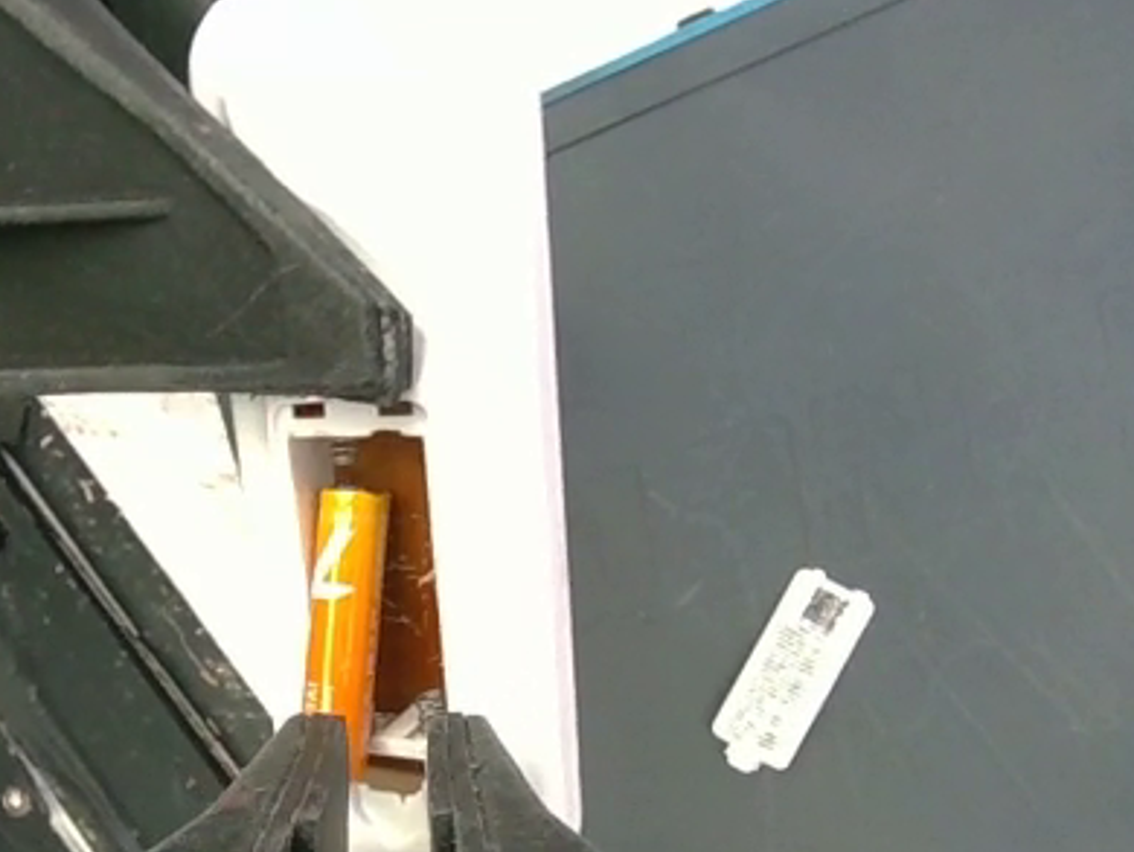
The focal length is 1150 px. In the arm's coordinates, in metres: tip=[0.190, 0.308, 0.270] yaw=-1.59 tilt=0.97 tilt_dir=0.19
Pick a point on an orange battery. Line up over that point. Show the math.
Orange battery: at (353, 516)
Going straight down, the gripper lands at: (431, 730)
Gap right in the image ≈ -0.008 m
Gap up in the image ≈ 0.031 m
Image right, in the arm's axes = (cos(yaw), sin(yaw)) = (cos(-1.59), sin(-1.59)) = (-0.019, -1.000)
Image up, in the arm's axes = (-sin(yaw), cos(yaw)) = (1.000, -0.019)
Move = gap right × image right + gap up × image up = -0.008 × (-0.019, -1.000) + 0.031 × (1.000, -0.019) = (0.031, 0.007) m
New position = tip + move = (0.190, 0.308) + (0.031, 0.007) = (0.221, 0.315) m
Distance to move = √(0.031² + 0.007²) = 0.032 m
Lined up before the move (within 0.02 m)? 0.032 ≥ 0.02, so no
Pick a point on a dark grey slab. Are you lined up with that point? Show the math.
Dark grey slab: at (960, 254)
Going straight down, the gripper lands at: (431, 730)
Gap right in the image ≈ 0.105 m
Gap up in the image ≈ 0.127 m
Image right, in the arm's axes = (cos(yaw), sin(yaw)) = (cos(-1.59), sin(-1.59)) = (-0.019, -1.000)
Image up, in the arm's axes = (-sin(yaw), cos(yaw)) = (1.000, -0.019)
Move = gap right × image right + gap up × image up = 0.105 × (-0.019, -1.000) + 0.127 × (1.000, -0.019) = (0.125, -0.107) m
New position = tip + move = (0.190, 0.308) + (0.125, -0.107) = (0.315, 0.201) m
Distance to move = √(0.125² + (-0.107)²) = 0.165 m
Lined up (within 0.02 m)? 0.165 ≥ 0.02, so no
